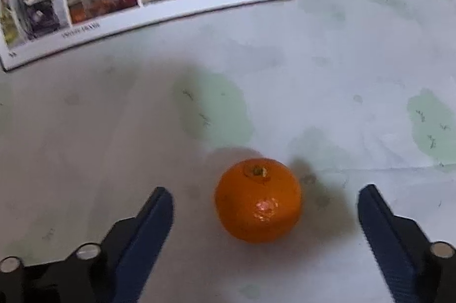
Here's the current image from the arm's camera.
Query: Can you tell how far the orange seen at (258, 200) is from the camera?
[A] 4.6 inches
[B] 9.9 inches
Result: A
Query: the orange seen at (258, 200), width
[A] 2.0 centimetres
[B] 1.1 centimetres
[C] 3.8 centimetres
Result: C
